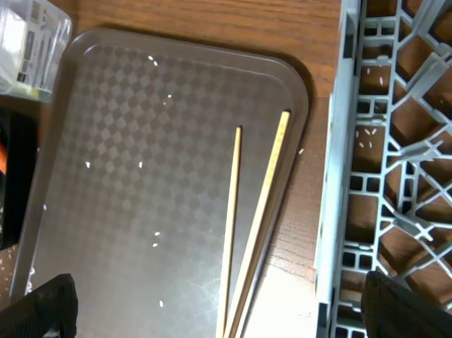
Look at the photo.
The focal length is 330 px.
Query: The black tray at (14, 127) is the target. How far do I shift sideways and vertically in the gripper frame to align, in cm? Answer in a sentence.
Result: Move the gripper 25.6 cm to the left and 3.5 cm down.
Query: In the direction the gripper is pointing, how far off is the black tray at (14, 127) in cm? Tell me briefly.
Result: The black tray at (14, 127) is 31.8 cm ahead.
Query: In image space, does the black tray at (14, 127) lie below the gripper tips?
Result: No.
